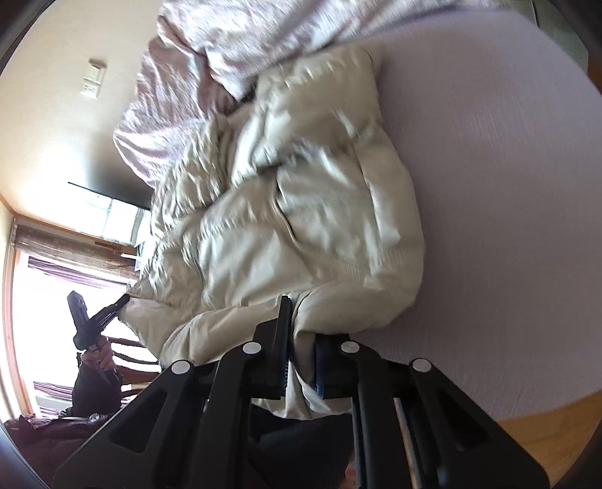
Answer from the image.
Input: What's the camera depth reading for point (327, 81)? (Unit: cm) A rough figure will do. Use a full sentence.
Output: The distance between the lens and point (327, 81) is 19cm.
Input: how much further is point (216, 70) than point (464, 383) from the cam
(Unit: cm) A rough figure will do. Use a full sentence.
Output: Seen from the camera, point (216, 70) lies further off than point (464, 383) by about 26cm.
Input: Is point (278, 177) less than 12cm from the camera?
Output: No
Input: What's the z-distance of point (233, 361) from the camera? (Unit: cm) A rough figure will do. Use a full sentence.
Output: Point (233, 361) appears at a camera distance of 7cm.
